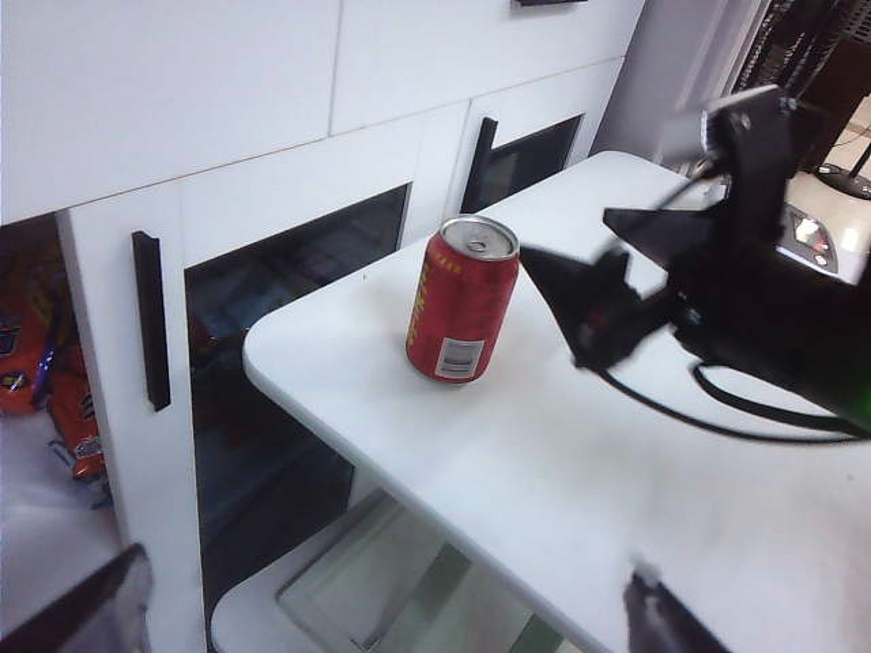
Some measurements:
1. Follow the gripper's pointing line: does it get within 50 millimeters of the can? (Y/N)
N
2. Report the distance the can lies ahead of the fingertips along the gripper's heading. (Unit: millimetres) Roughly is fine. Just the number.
295
